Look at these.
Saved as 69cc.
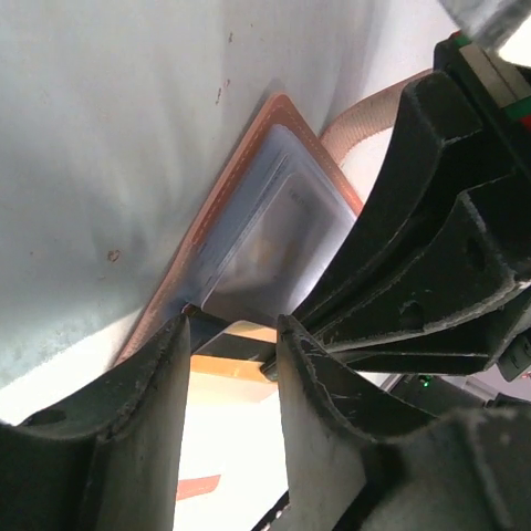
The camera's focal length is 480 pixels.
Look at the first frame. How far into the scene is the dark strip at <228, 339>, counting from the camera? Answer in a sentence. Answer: The depth is 6.4 inches.
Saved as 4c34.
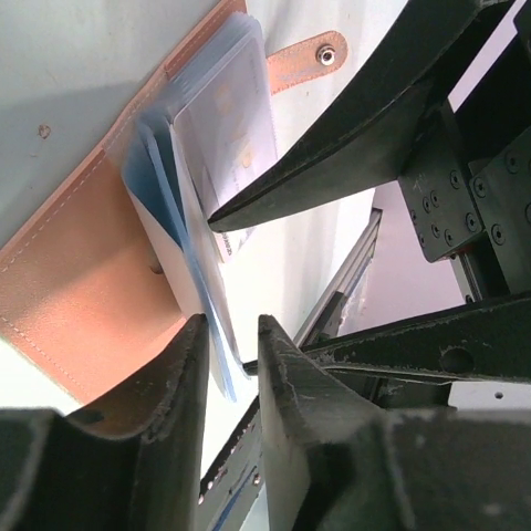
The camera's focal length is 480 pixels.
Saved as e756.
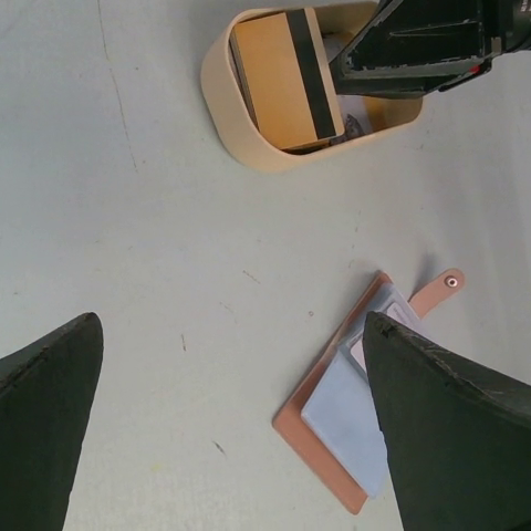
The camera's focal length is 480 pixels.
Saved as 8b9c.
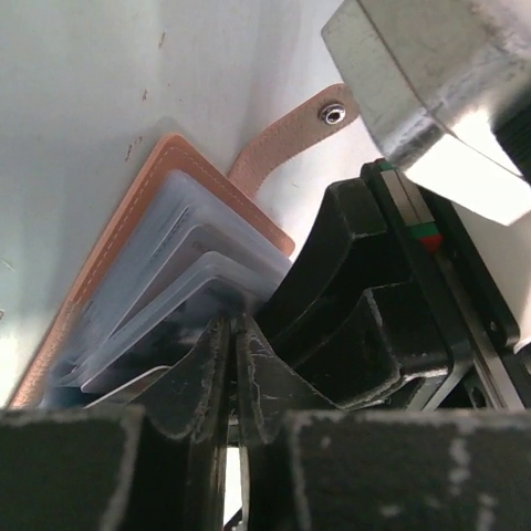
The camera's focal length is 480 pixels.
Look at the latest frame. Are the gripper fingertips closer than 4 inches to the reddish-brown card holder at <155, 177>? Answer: yes
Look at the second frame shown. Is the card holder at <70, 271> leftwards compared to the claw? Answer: yes
